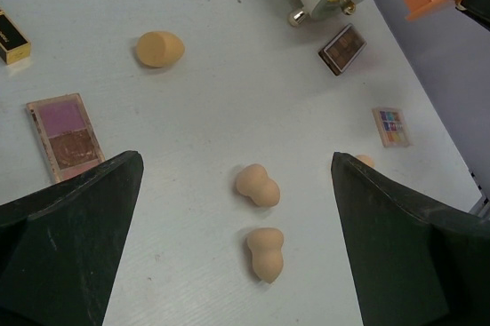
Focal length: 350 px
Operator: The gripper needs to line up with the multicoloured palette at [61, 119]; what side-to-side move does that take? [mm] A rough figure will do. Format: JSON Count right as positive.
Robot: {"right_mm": -170}
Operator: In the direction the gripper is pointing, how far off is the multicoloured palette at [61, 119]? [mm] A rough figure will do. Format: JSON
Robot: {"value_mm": 124}
